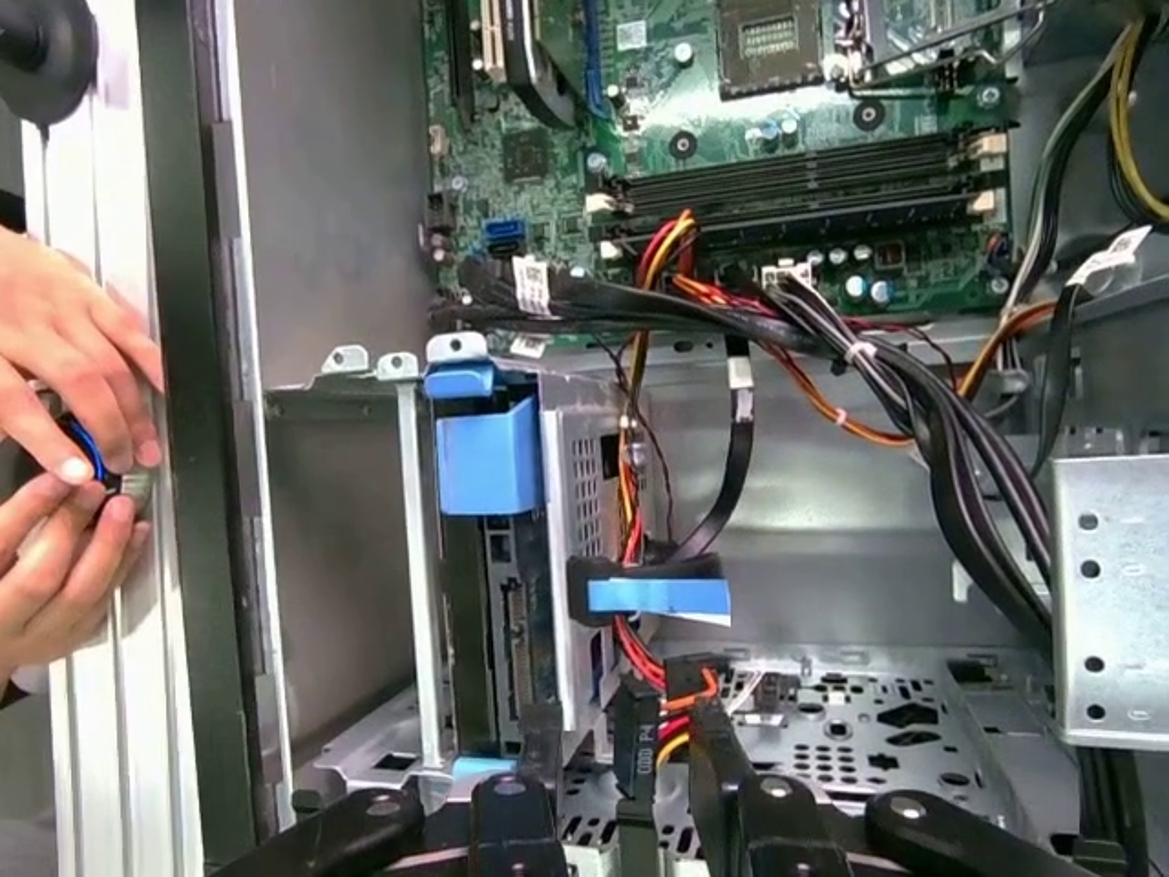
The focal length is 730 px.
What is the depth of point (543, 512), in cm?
20.0
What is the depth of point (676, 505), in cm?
33.3
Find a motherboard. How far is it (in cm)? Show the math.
Pixel: (590, 119)
Endpoints: (431, 158), (1007, 158)
Apparent size = 1007 - 431 = 576 px
Actual size ~ 24.1 cm
Depth = focal length * actual size / apparent size = 730 * 24.1 / 576 = 30.5 cm
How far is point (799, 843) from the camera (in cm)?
9.3
